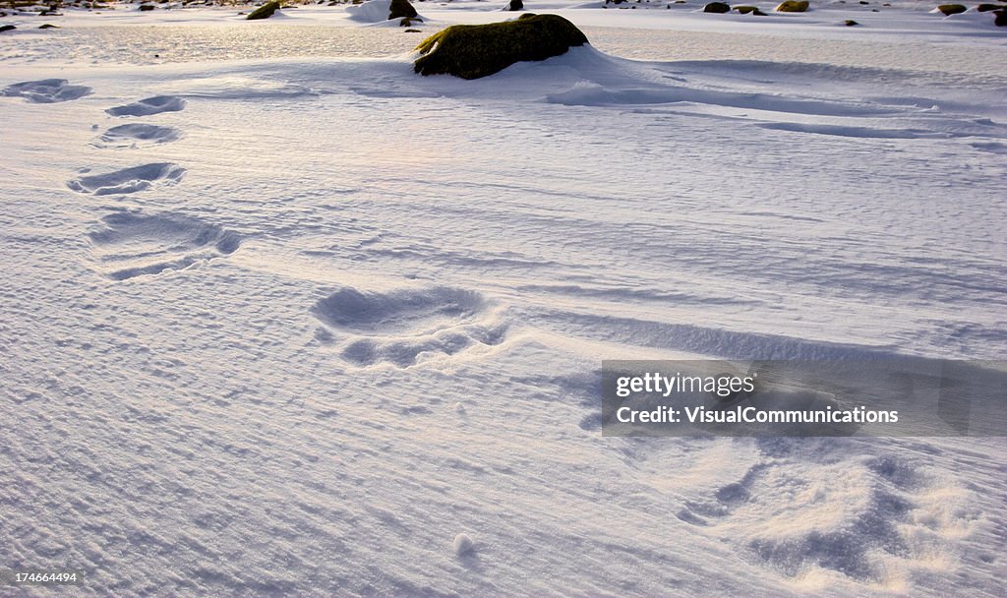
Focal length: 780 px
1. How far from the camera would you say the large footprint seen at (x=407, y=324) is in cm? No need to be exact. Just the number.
121
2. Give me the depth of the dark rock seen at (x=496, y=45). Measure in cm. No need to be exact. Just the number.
304
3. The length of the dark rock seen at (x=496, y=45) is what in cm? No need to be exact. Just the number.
68
